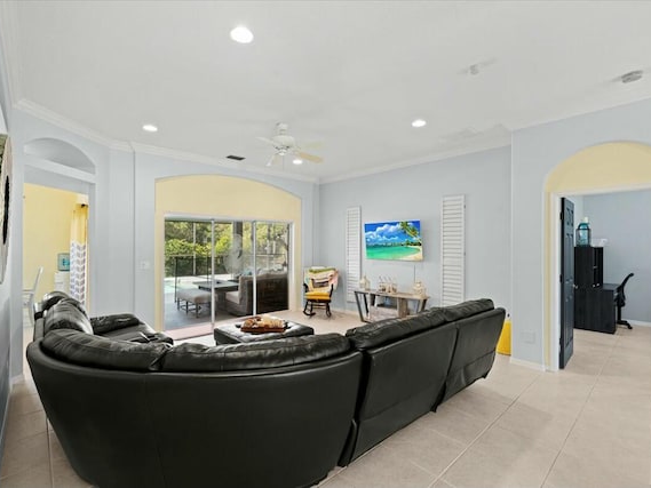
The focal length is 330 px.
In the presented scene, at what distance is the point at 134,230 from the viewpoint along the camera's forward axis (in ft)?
16.2

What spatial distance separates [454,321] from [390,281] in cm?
359

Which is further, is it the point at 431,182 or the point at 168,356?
the point at 431,182

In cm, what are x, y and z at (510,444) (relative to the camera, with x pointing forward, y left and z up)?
(246, -135, -146)

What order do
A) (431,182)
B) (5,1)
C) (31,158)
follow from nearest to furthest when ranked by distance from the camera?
(5,1)
(31,158)
(431,182)

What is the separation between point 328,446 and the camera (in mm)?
1911

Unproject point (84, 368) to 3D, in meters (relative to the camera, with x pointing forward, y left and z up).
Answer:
(1.63, 1.19, -0.62)

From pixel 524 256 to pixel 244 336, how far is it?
345 centimetres

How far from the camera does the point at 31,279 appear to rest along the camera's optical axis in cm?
592

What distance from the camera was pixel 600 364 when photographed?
161 inches

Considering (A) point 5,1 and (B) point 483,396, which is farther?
(B) point 483,396

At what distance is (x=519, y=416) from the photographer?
285cm

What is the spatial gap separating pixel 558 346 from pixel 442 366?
7.16 feet

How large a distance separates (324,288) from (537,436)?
4.58 m

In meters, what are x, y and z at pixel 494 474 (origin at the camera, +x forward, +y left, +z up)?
(2.14, -1.07, -1.46)

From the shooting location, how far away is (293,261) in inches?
287

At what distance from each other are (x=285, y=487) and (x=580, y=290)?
610cm

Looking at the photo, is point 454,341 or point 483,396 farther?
point 483,396

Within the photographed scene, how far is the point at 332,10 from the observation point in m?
2.12

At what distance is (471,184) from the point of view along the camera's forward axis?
5268mm

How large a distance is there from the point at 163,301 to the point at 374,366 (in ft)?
14.7

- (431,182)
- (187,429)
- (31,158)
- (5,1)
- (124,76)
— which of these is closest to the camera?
(187,429)

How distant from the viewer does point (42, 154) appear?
4433 millimetres
